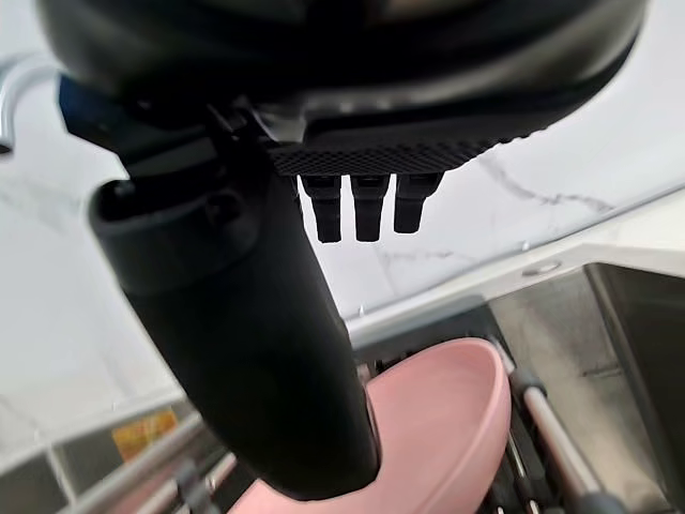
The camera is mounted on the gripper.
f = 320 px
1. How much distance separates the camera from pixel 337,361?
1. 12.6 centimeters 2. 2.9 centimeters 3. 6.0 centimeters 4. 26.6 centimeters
3
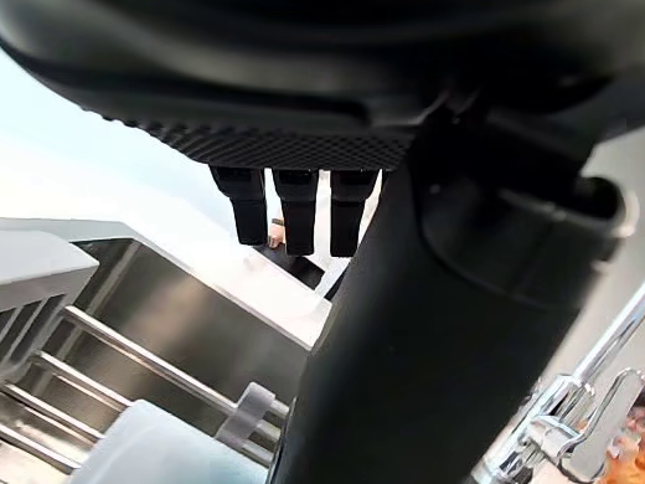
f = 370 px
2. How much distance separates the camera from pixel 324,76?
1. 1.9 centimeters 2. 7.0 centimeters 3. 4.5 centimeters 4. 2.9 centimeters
3
